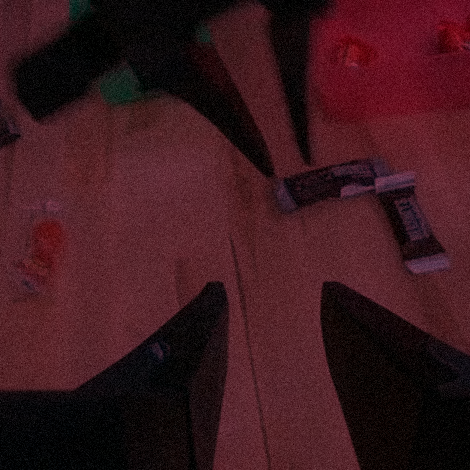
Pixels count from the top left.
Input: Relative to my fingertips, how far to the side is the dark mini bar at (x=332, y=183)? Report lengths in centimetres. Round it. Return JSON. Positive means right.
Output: {"right_cm": 6}
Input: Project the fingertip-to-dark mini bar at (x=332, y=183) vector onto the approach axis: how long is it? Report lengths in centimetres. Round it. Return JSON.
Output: {"answer_cm": 22}
